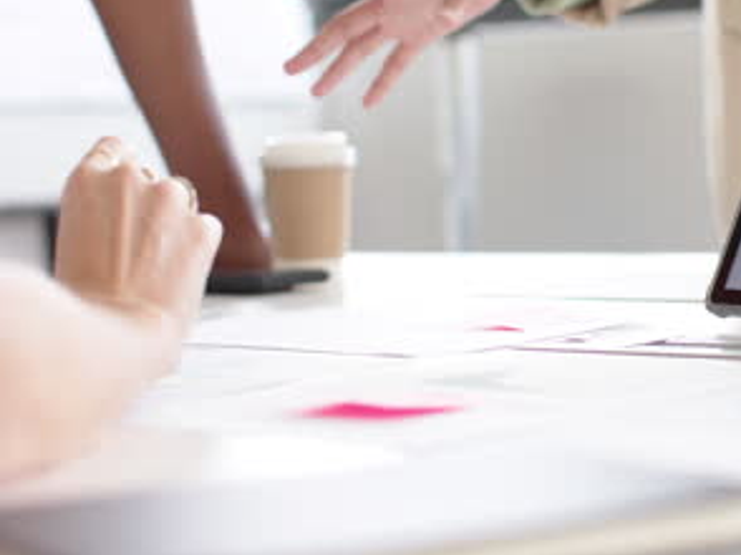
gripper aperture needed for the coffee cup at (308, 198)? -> I'd put it at 0.07 m.
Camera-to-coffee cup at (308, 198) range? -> It's roughly 2.30 m from the lens.
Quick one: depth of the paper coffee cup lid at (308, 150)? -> About 2.29 m.
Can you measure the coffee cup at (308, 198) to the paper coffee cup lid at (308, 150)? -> About 0.04 m.
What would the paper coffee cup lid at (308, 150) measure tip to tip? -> Estimated 0.08 m.
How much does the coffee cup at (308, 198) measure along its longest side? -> That's around 0.12 m.
